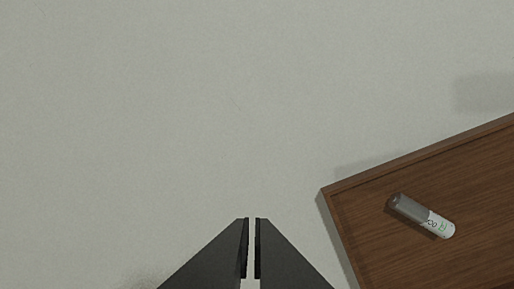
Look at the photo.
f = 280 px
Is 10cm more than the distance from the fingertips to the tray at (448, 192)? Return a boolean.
false

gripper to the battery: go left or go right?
Looks like right.

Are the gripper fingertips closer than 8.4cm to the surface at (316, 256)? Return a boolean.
false

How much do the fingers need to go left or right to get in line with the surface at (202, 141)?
Roughly 4.3cm to the left.

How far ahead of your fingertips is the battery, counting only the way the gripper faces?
Roughly 8.7cm ahead of the tips.

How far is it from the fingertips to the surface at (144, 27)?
Distance is 18.2cm.

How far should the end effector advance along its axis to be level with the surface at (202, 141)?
I'd say 10.6cm.

